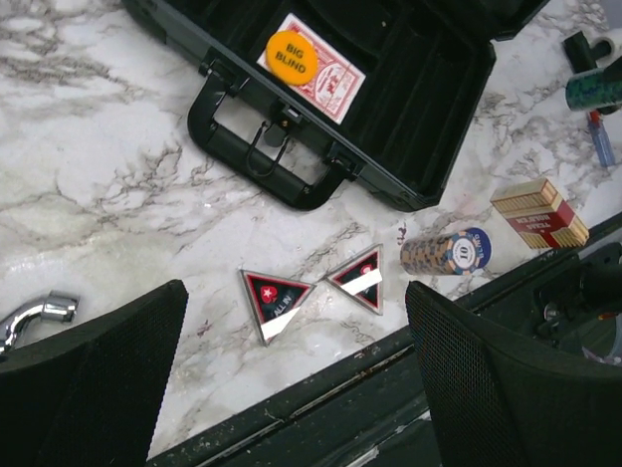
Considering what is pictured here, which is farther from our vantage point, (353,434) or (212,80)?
(353,434)

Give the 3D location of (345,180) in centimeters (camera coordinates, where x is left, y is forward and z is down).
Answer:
(-3.4, 38.7, -5.2)

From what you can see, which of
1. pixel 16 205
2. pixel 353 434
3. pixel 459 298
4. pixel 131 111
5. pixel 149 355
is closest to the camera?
pixel 149 355

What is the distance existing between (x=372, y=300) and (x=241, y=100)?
22.2cm

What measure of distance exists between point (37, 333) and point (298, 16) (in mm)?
333

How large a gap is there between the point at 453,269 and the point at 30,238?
1.102 ft

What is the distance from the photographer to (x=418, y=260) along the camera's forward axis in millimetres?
384

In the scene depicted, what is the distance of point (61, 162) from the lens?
0.942 ft

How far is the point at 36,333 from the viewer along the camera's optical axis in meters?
0.266

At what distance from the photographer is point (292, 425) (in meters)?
0.340

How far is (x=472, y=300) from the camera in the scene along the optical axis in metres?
0.444

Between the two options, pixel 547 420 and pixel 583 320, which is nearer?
pixel 547 420

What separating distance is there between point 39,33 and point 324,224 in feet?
0.886

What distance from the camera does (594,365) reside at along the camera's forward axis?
71mm

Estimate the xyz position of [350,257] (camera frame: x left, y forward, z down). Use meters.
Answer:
(-0.039, 0.382, 0.023)

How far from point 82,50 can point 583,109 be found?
486 millimetres

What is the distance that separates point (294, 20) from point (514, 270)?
378 mm

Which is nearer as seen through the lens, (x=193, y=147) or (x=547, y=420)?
(x=547, y=420)

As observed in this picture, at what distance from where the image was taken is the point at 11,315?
25.3 cm

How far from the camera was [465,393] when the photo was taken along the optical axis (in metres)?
0.092

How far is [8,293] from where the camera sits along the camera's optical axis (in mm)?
265

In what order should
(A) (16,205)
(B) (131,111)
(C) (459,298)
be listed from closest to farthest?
1. (A) (16,205)
2. (B) (131,111)
3. (C) (459,298)

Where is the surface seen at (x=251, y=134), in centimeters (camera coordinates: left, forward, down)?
(5.3, 34.8, -8.7)
